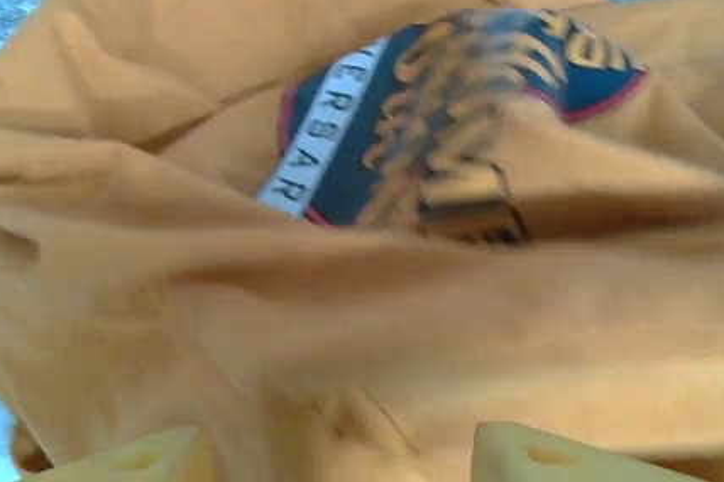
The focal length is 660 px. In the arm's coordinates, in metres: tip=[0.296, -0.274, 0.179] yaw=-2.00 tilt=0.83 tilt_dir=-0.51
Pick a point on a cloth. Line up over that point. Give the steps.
Cloth: pixel (675, 303)
Spot straight below the gripper: (324, 459)
Error right in the image ≈ 0.065 m
Error up in the image ≈ 0.026 m
Image right, in the arm's axes = (cos(yaw), sin(yaw)) = (cos(-2.00), sin(-2.00)) = (-0.416, -0.909)
Image up, in the arm's axes = (-sin(yaw), cos(yaw)) = (0.909, -0.416)
Move = error right · image right + error up · image up = 0.065 · (-0.416, -0.909) + 0.026 · (0.909, -0.416) = (-0.003, -0.070) m
New position = tip + move = (0.296, -0.274) + (-0.003, -0.070) = (0.293, -0.344) m
Distance to move = √((-0.003)² + (-0.070)²) = 0.070 m
Lined up already (within 0.02 m)? 0.070 ≥ 0.02, so no
